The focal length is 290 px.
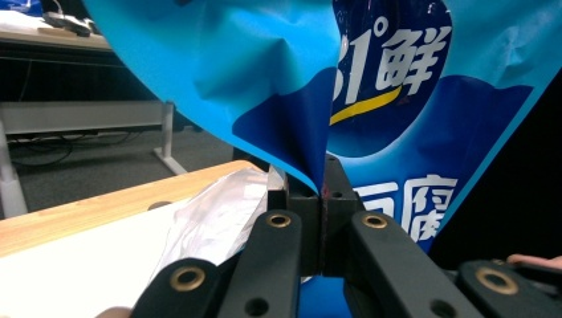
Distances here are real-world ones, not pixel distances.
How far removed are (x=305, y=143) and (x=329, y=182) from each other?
1.6cm

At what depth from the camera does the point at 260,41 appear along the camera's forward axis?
2.76 inches

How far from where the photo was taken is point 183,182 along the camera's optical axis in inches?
21.17

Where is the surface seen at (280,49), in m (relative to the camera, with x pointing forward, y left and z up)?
(0.070, 0.000, 0.027)

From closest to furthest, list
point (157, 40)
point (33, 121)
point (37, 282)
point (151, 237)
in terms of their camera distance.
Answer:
point (157, 40), point (37, 282), point (151, 237), point (33, 121)

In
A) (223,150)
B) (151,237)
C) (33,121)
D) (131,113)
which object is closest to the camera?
(151,237)

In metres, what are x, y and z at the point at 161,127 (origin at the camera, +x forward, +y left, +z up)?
(1.810, 0.753, 0.197)

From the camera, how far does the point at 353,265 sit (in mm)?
73

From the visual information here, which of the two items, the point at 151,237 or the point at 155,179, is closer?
the point at 151,237

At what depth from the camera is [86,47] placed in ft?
3.015

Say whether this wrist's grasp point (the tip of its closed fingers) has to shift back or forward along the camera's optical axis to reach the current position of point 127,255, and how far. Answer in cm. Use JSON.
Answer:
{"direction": "forward", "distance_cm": 24.3}

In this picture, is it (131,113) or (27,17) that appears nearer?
(27,17)

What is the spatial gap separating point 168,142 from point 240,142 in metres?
1.788

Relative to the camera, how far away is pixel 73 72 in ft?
4.739

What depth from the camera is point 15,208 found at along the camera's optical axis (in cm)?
114.9

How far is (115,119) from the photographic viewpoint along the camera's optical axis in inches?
60.66

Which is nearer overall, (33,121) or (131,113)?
(33,121)

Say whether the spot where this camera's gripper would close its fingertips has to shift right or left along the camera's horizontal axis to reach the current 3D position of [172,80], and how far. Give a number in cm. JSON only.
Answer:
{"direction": "left", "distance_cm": 3.7}

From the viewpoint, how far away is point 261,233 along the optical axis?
0.222 ft

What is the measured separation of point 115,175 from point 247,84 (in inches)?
66.85

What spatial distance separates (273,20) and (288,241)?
0.173ft

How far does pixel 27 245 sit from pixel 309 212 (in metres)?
0.423

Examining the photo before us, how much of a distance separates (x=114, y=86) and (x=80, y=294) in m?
1.536

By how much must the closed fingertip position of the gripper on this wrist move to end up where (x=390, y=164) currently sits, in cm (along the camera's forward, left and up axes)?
(1.9, -4.0, 0.4)

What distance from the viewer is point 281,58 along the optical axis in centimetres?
7.1

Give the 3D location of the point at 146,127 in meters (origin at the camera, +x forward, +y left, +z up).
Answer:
(1.769, 0.826, 0.192)

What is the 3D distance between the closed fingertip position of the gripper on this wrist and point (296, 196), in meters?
0.031
